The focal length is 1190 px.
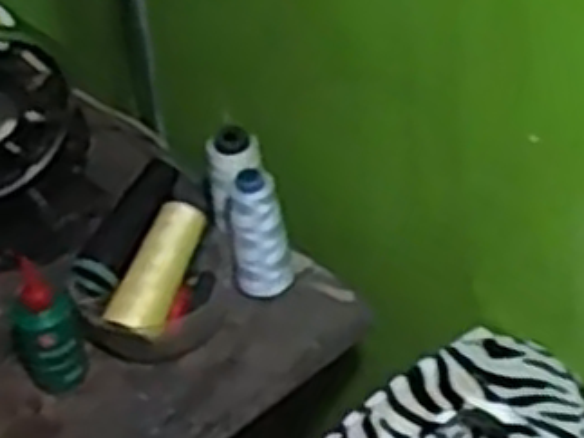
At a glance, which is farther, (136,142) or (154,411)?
(136,142)

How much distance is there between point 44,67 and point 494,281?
38.9 cm

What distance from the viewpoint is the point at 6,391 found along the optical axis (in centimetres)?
95.4

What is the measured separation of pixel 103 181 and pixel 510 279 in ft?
1.451

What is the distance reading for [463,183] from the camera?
864 mm

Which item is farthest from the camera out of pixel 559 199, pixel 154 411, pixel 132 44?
pixel 132 44

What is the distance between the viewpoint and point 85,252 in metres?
0.967

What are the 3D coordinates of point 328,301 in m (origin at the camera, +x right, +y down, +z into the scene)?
(0.030, 0.067, 0.976)

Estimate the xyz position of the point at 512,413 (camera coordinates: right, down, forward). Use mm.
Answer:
(147, 131, 789)

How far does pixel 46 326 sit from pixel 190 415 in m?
0.126

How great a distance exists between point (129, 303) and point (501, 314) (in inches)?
11.22

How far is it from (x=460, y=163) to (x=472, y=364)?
151 millimetres

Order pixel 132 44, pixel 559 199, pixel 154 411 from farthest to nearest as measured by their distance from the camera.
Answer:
pixel 132 44 → pixel 154 411 → pixel 559 199

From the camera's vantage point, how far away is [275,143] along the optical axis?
1109 millimetres

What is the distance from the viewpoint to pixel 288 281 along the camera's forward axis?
994 millimetres

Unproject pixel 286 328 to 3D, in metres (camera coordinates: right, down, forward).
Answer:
(-0.004, 0.088, 0.966)

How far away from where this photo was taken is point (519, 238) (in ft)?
2.730

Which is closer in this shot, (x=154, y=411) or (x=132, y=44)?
(x=154, y=411)

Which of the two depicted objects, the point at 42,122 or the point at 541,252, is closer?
the point at 541,252

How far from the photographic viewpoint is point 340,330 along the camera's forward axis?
0.979 m

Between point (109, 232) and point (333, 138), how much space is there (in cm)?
20.3

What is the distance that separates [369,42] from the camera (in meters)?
0.912

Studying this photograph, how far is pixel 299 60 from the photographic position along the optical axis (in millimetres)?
1024
